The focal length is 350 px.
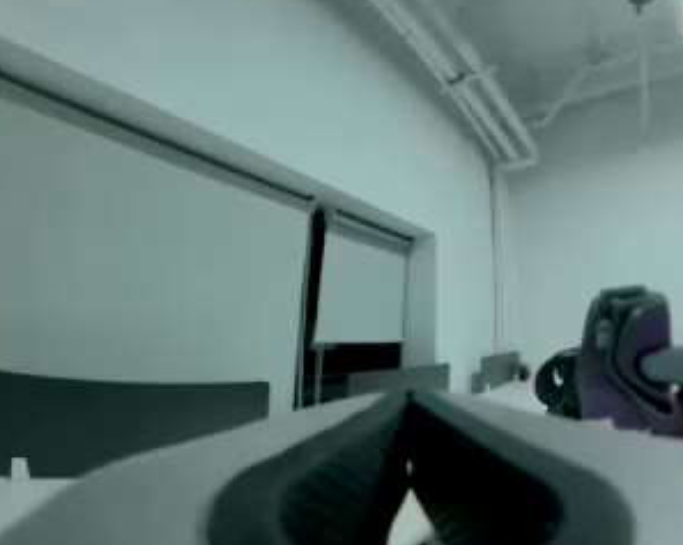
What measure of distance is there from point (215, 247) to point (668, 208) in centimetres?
331.7

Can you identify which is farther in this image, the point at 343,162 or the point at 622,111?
the point at 622,111

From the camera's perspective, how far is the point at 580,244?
263.2 centimetres

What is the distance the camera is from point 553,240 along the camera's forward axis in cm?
280.8

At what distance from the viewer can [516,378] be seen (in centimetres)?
267.9

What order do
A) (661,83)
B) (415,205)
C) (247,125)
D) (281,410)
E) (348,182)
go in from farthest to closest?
(661,83) > (415,205) > (348,182) > (281,410) > (247,125)

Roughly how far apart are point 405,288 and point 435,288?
0.689 feet

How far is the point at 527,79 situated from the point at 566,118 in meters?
0.60

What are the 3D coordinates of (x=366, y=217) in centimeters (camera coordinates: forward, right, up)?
(184.1, 13.3, 29.5)

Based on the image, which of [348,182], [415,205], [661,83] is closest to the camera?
[348,182]

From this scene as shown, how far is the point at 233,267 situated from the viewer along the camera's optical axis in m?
1.30

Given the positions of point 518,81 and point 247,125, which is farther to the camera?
point 518,81

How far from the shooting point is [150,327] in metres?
1.07

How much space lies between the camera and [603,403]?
0.24 m

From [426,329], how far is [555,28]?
103.30 inches

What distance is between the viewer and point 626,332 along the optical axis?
218 mm

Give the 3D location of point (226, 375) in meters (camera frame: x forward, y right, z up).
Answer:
(1.254, -0.420, -0.379)

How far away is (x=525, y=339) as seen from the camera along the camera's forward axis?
2873 mm

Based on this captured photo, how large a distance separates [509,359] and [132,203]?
2738mm

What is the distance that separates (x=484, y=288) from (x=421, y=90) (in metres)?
1.63

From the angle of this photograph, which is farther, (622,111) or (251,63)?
(622,111)

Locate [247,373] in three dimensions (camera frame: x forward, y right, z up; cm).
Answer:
(131.2, -35.8, -38.4)

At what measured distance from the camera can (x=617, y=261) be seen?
2.39 metres
